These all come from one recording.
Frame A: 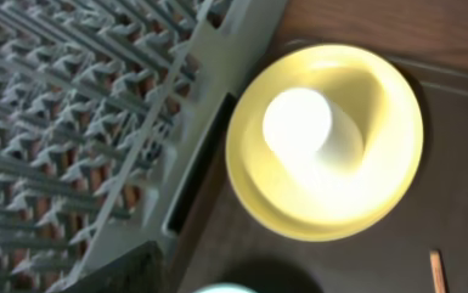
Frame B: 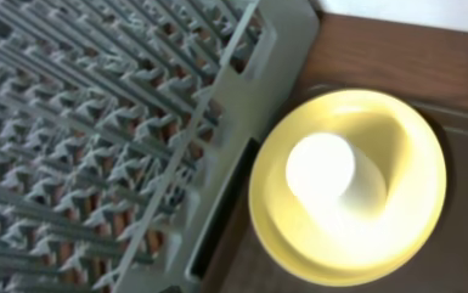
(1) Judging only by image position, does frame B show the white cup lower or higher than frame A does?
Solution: lower
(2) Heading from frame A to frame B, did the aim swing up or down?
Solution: up
